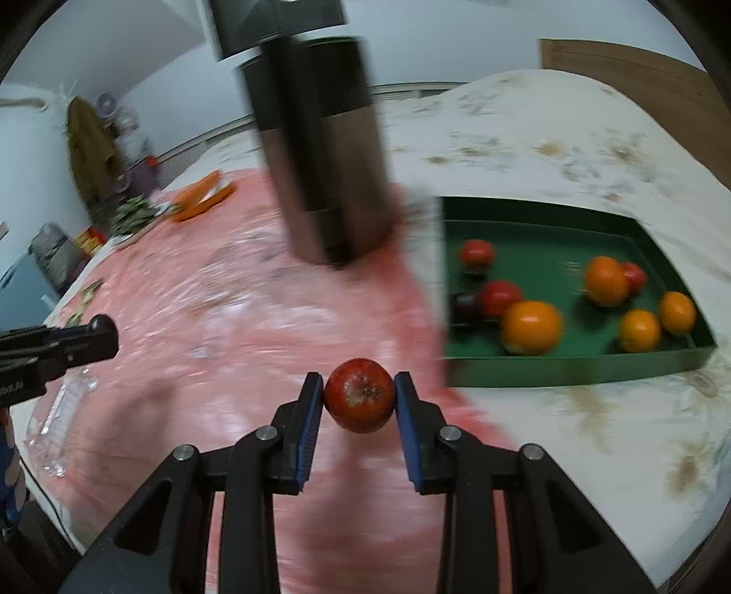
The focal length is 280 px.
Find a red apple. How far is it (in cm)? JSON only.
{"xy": [360, 395], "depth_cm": 10.0}
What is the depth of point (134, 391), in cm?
18.6
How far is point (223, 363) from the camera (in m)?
0.199
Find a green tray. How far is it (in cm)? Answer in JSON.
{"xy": [548, 370], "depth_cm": 14.2}
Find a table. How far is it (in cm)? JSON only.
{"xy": [548, 151], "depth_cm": 42.6}
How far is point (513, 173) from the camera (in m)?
0.382
